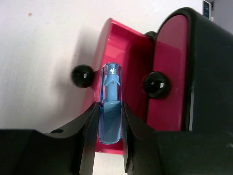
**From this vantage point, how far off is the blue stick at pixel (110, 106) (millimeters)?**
Around 133 mm.

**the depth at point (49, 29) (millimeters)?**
Around 258 mm.

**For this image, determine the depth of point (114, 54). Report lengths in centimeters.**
Around 21.4 cm.

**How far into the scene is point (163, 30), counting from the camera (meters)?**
Around 0.180 m.

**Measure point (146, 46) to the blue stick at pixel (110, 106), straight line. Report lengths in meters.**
Around 0.128 m.

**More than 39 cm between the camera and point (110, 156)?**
No.

